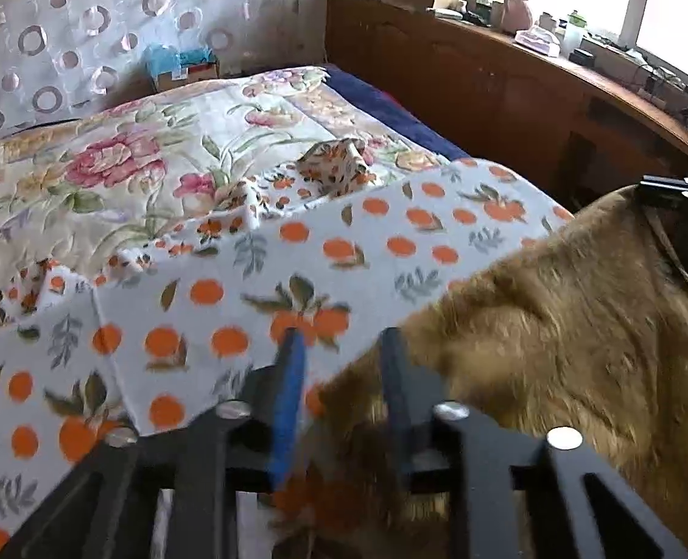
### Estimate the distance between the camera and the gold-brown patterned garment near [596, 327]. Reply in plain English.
The depth is 6.9 inches.

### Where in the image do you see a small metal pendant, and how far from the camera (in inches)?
I can't answer that: there isn't a small metal pendant in the photo.

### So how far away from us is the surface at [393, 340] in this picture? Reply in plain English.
4.3 inches.

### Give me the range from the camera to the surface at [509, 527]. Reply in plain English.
The surface at [509, 527] sits about 1.9 inches away.

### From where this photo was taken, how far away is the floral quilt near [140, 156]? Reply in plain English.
It's 30.6 inches away.

